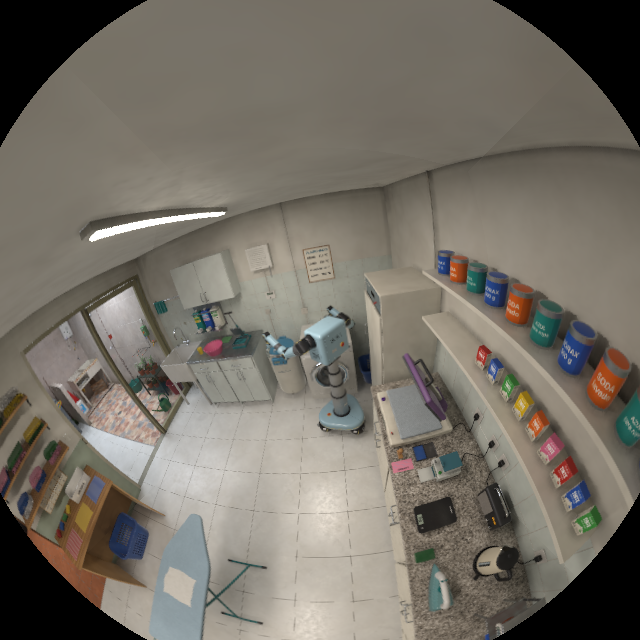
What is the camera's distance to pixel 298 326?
297.1 cm

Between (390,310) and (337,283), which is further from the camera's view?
(337,283)

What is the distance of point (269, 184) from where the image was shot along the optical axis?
1031 millimetres

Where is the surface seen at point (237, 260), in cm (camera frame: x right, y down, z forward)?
(-102.9, -74.2, 253.6)

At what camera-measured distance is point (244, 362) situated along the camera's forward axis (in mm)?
2517

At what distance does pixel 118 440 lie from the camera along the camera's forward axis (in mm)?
2238

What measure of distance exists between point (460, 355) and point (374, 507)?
159.2 centimetres

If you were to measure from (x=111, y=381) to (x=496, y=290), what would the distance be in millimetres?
7112

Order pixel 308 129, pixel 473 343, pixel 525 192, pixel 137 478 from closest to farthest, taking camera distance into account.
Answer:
1. pixel 308 129
2. pixel 525 192
3. pixel 473 343
4. pixel 137 478

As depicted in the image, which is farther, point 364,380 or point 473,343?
point 364,380

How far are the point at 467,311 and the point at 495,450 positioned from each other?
2.784ft

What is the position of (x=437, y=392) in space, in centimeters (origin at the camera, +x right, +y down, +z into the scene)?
(75.8, 46.8, 122.2)

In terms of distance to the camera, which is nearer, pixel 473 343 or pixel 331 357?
pixel 473 343

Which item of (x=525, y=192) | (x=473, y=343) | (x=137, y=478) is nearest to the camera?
(x=525, y=192)

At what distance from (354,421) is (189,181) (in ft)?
7.613

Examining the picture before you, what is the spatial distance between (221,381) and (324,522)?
7.014 feet

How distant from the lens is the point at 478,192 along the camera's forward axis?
2.393 feet

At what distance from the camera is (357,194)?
7.162ft

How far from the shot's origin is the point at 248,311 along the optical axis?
9.391 feet

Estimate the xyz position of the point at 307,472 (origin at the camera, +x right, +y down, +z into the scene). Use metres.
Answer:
(-0.129, 1.575, 1.883)

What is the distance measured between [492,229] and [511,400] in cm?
75.7

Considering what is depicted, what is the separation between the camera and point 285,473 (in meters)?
1.898

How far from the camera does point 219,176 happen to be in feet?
1.986
